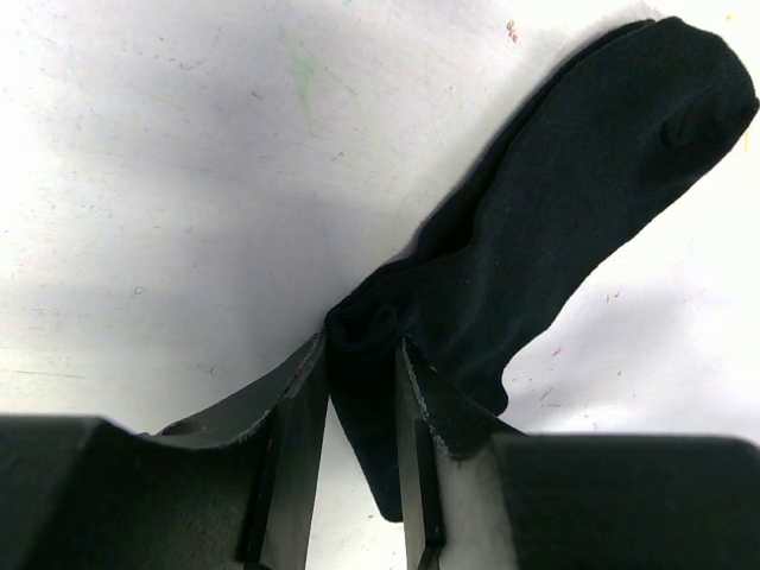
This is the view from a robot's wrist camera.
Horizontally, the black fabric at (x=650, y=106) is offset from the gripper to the right.
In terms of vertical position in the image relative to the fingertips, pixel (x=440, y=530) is further down.
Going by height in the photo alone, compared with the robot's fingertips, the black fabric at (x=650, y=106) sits higher.
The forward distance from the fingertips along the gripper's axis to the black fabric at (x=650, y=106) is 0.08 m.
